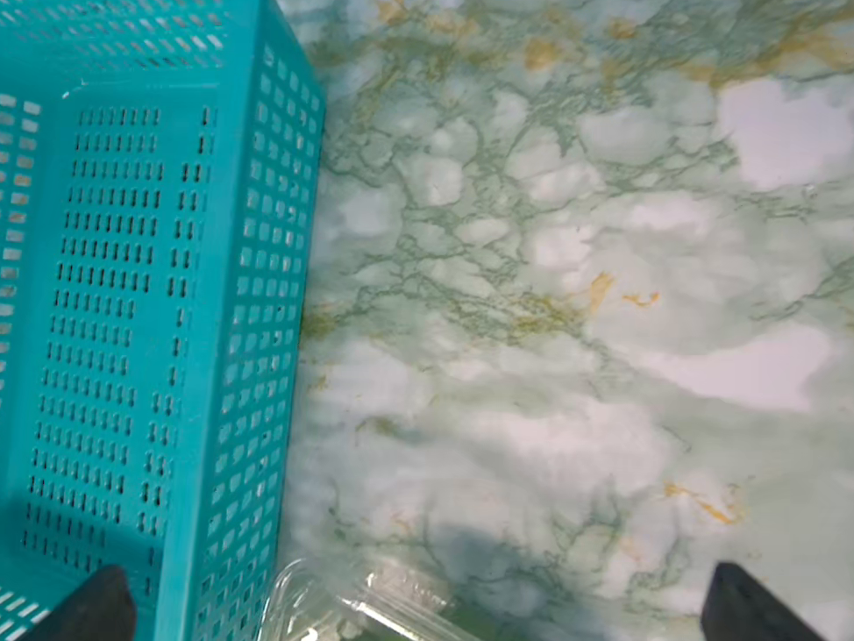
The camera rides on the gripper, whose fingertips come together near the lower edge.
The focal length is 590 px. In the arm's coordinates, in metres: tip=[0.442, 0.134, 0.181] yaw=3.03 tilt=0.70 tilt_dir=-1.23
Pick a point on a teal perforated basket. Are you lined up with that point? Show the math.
Teal perforated basket: pixel (221, 258)
Where the gripper would land if lowered straight down: (535, 457)
Error right in the image: about -0.090 m
Error up in the image: about 0.068 m
Image right, in the arm's axes = (cos(yaw), sin(yaw)) = (cos(3.03), sin(3.03)) = (-0.994, 0.111)
Image up, in the arm's axes = (-sin(yaw), cos(yaw)) = (-0.111, -0.994)
Move = error right * image right + error up * image up = -0.090 * (-0.994, 0.111) + 0.068 * (-0.111, -0.994) = (0.082, -0.078) m
Goal = tip + move = (0.442, 0.134) + (0.082, -0.078) = (0.524, 0.056) m
Distance to move = sqrt(0.082^2 + (-0.078)^2) = 0.113 m
Lined up (within 0.02 m)? 0.113 >= 0.02, so no
